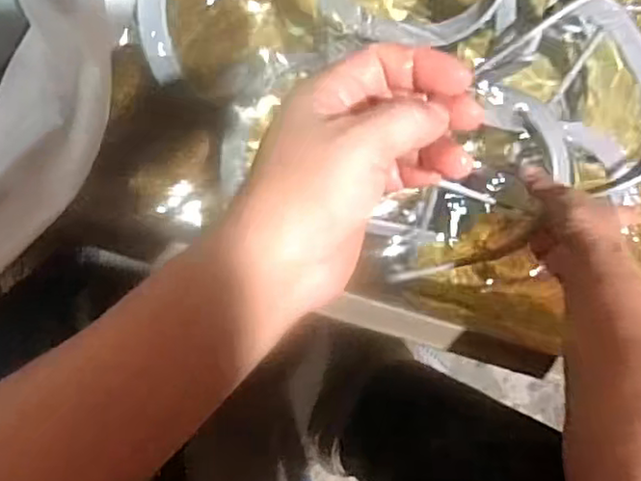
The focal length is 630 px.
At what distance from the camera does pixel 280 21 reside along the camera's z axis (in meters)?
0.617

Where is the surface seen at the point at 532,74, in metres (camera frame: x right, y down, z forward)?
(0.212, -0.170, 0.652)

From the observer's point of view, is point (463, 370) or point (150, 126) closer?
point (150, 126)

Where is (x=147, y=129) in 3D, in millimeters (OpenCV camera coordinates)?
(-147, -94, 513)

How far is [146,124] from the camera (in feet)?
1.679

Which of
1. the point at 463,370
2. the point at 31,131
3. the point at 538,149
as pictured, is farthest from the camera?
the point at 463,370

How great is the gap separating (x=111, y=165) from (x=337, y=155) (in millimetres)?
330

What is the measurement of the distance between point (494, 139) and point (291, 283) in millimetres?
551

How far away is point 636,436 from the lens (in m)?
0.358

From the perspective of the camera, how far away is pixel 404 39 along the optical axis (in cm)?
55.5

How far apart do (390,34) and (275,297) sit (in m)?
0.387

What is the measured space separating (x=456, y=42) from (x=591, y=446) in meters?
0.340

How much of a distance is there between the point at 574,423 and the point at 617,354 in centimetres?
4.8

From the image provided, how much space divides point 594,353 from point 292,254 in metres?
0.262

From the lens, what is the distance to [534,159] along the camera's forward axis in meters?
0.604

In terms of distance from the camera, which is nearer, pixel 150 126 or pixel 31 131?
pixel 31 131

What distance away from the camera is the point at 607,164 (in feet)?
1.976

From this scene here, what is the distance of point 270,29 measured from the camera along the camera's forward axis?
2.031ft

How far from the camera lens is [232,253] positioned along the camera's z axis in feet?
0.741

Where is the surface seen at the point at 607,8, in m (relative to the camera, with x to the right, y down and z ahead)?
(0.253, -0.209, 0.575)

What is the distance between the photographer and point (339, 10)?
21.02 inches

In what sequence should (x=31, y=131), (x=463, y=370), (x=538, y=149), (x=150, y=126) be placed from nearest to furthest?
(x=31, y=131)
(x=150, y=126)
(x=538, y=149)
(x=463, y=370)
